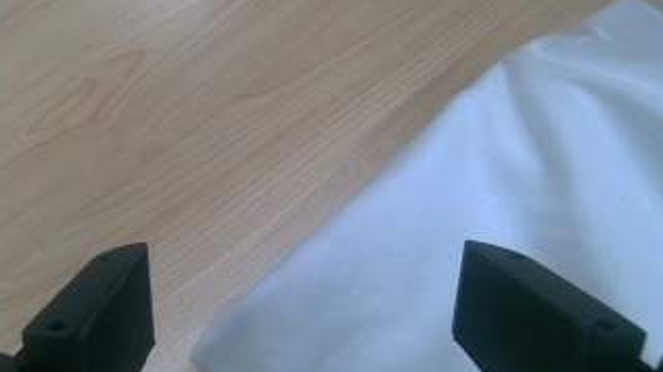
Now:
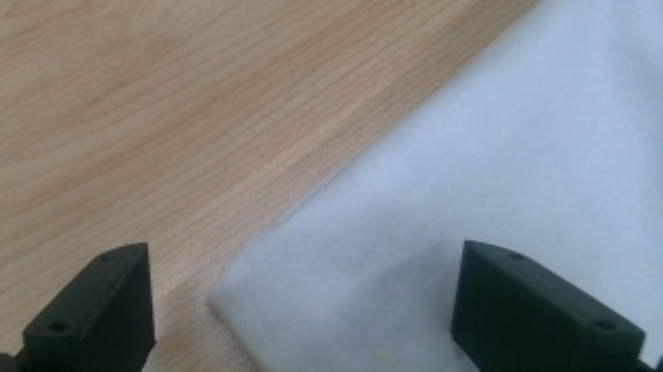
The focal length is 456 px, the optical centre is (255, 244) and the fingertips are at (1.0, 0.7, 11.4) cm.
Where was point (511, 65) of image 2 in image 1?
[424, 160]
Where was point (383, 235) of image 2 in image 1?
[319, 300]
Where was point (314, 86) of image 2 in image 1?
[273, 180]
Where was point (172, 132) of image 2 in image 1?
[162, 222]
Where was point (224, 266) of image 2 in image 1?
[205, 328]
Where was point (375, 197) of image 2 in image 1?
[309, 273]
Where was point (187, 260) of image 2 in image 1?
[175, 324]
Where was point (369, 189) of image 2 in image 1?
[305, 266]
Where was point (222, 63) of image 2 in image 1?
[200, 164]
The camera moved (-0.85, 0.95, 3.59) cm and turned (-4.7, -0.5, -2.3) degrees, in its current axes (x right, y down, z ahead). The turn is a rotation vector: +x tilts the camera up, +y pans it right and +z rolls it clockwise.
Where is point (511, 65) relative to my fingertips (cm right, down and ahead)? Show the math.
Same point in image 1: (424, 160)
Lens distortion: small
With the camera's turn undone = (424, 160) rotated by (4.7, 0.5, 2.3) degrees = (436, 127)
Disparity in x = 436 − 511 = -75 px
Pixels from centre = 436 − 255 = 181 px
Depth = (focal length × move right − pixels from centre × move ahead) ÷ disparity = (456 × (-0.85) − 181 × 3.59) ÷ (-75) = (-387.6 − 649.79) ÷ (-75) = -1037.39 ÷ (-75) = 13.8 cm
Right of the camera = (x − centre x) × depth ÷ focal length = (511 − 255) × 13.8 ÷ 456 = 7.7 cm
Down from the camera = (y − centre y) × depth ÷ focal length = (65 − 244) × 13.8 ÷ 456 = -5.4 cm
From the fingertips = (right, down, depth) − fingertips = (7.7, -5.4, 13.8) − (1.0, 0.7, 11.4) = (6.7, -6.1, 2.4) cm
If I closed now, would that point be between the fingertips? no
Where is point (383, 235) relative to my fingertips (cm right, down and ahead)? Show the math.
Same point in image 1: (319, 300)
Lens distortion: small
With the camera's turn undone = (319, 300) rotated by (4.7, 0.5, 2.3) degrees = (321, 265)
Disparity in x = 321 − 383 = -62 px
Pixels from centre = 321 − 255 = 66 px
Depth = (focal length × move right − pixels from centre × move ahead) ÷ disparity = (456 × (-0.85) − 66 × 3.59) ÷ (-62) = (-387.6 − 236.94) ÷ (-62) = -624.54 ÷ (-62) = 10.1 cm
Right of the camera = (x − centre x) × depth ÷ focal length = (383 − 255) × 10.1 ÷ 456 = 2.8 cm
Down from the camera = (y − centre y) × depth ÷ focal length = (235 − 244) × 10.1 ÷ 456 = -0.2 cm
From the fingertips = (right, down, depth) − fingertips = (2.8, -0.2, 10.1) − (1.0, 0.7, 11.4) = (1.8, -0.9, -1.3) cm
If I closed now, would that point be between the fingertips? maybe
